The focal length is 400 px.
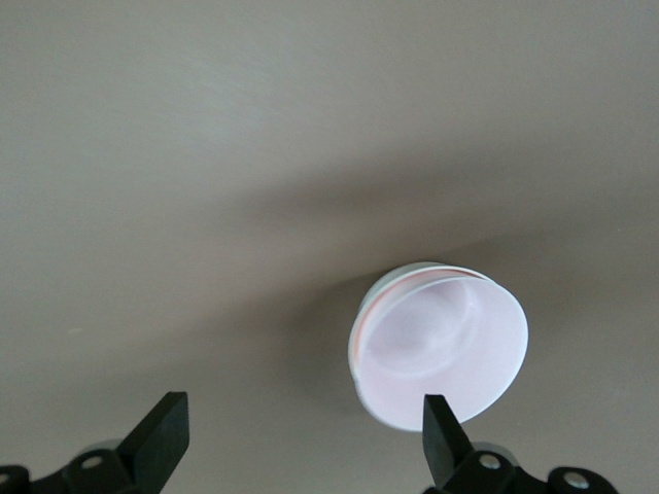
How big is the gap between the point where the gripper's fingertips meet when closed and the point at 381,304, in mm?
126

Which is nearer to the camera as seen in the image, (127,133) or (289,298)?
(127,133)

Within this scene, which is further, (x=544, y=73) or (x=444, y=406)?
(x=544, y=73)

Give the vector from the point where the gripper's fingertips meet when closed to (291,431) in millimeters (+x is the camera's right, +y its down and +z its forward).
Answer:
(-25, 93, 178)

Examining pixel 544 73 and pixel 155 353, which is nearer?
pixel 544 73

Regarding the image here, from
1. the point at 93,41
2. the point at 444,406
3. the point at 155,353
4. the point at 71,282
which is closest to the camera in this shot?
the point at 444,406

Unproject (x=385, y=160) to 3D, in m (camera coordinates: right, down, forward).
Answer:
(0.037, -0.064, 0.281)

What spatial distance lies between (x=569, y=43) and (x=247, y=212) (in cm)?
24.9

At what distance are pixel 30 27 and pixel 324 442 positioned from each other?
368 mm

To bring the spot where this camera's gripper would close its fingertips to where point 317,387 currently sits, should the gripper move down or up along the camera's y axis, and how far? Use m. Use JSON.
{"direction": "down", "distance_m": 0.051}

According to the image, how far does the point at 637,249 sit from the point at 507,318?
0.427 feet

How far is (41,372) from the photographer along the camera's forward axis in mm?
311

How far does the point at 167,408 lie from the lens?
0.135 meters

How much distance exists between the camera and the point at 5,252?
283 mm

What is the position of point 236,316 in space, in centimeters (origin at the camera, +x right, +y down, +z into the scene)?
(-7.4, 5.0, 30.8)

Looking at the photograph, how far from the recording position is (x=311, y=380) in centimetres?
32.8

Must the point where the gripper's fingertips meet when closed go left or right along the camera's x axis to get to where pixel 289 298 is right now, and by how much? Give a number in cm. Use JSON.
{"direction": "left", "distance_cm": 2.3}

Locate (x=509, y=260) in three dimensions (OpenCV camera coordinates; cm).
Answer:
(13.7, 0.7, 30.9)

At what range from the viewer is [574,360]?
1.116 ft

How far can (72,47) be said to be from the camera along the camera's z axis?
0.816 ft

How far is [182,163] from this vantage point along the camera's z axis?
0.895ft

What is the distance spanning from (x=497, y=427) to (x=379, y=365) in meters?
0.141

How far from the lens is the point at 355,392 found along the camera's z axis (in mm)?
335

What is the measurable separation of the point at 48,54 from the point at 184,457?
0.320 m

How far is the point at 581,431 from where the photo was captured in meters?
0.363

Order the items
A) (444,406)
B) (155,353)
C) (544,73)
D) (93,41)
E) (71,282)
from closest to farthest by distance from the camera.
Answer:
(444,406) → (93,41) → (544,73) → (71,282) → (155,353)

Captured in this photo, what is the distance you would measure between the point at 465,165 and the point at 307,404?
22.9 cm
